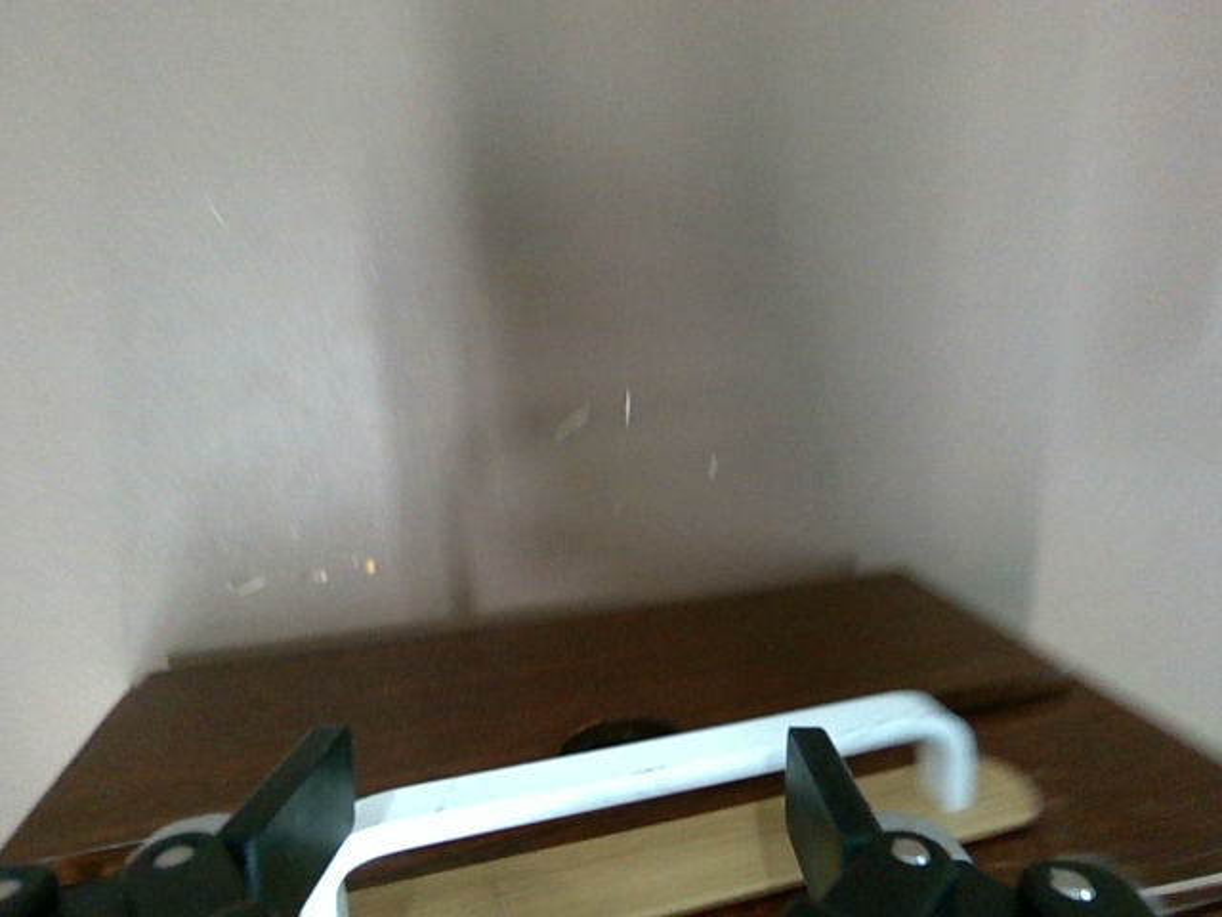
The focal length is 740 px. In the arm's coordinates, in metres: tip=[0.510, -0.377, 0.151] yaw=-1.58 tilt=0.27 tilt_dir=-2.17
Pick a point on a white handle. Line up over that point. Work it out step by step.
White handle: at (650, 767)
Going straight down, the gripper lands at: (508, 530)
Offset right in the picture ~ 0.019 m
Offset up in the picture ~ -0.011 m
Picture right, in the arm's axes = (cos(yaw), sin(yaw)) = (cos(-1.58), sin(-1.58)) = (-0.009, -1.000)
Picture up, in the arm's axes = (-sin(yaw), cos(yaw)) = (1.000, -0.009)
Move = offset right * picture right + offset up * picture up = 0.019 * (-0.009, -1.000) + (-0.011) * (1.000, -0.009) = (-0.011, -0.019) m
New position = tip + move = (0.510, -0.377) + (-0.011, -0.019) = (0.499, -0.396) m
Distance to move = sqrt((-0.011)**2 + (-0.019)**2) = 0.022 m
Lined up already (within 0.02 m)? 0.022 >= 0.02, so no
